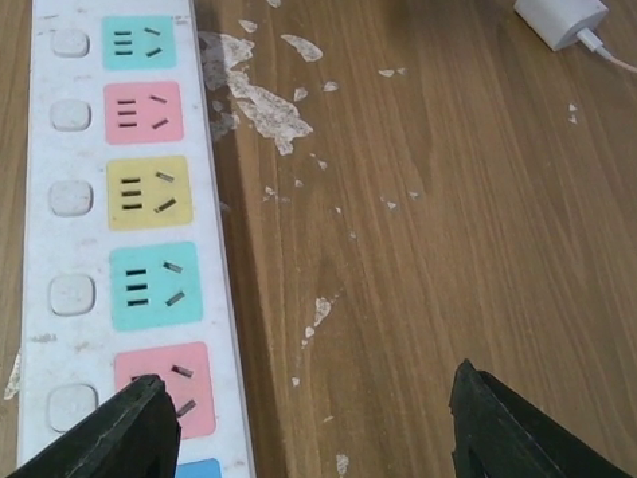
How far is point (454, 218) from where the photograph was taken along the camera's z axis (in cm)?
28.3

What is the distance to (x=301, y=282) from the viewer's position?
0.824 ft

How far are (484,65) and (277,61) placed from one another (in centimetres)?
13.5

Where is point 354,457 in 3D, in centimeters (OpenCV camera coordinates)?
(1.5, 9.2, 22.4)

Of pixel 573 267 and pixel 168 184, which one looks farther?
pixel 573 267

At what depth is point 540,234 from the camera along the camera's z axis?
0.950ft

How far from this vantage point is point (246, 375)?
9.02 inches

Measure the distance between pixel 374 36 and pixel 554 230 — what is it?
15.9cm

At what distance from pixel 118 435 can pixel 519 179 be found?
0.916ft

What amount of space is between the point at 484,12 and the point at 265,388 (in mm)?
289

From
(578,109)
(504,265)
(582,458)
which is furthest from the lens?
(578,109)

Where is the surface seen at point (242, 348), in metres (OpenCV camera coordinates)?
(-0.034, 0.048, 0.234)

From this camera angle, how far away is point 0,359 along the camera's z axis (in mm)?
213

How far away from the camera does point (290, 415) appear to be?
22.6 centimetres

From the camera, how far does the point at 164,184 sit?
0.738ft

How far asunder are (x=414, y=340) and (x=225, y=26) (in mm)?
209

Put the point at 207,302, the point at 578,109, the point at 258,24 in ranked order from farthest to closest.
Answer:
the point at 578,109 > the point at 258,24 > the point at 207,302

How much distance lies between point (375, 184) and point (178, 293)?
125 millimetres

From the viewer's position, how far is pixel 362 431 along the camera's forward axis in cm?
22.9

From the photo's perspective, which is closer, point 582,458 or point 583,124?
point 582,458

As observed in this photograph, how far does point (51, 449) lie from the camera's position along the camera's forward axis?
0.213 feet

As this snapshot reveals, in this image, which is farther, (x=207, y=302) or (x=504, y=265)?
(x=504, y=265)

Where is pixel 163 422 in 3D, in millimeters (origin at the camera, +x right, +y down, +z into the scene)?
(-26, 31, 88)
